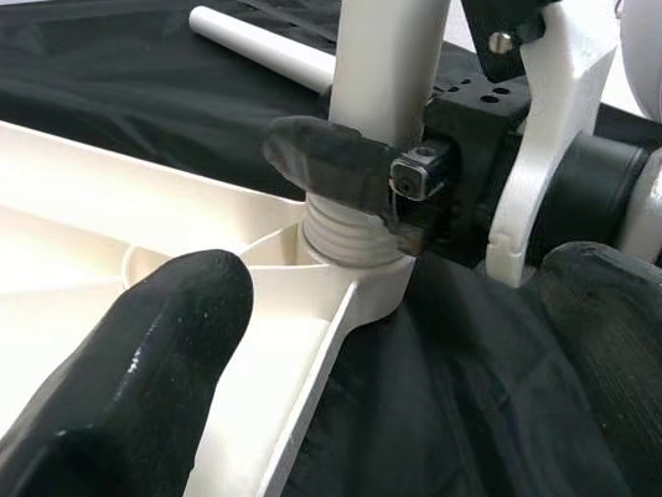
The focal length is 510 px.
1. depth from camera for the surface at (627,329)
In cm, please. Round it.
7 centimetres from the camera.
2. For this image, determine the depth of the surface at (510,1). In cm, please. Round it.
12 centimetres or so.
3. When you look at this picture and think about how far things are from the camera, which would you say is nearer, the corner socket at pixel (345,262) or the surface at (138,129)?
The nearer one is the corner socket at pixel (345,262).
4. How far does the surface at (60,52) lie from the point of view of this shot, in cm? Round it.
Depth: 41 centimetres.
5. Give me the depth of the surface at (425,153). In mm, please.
About 160 millimetres.
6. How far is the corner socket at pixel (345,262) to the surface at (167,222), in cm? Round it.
9 centimetres
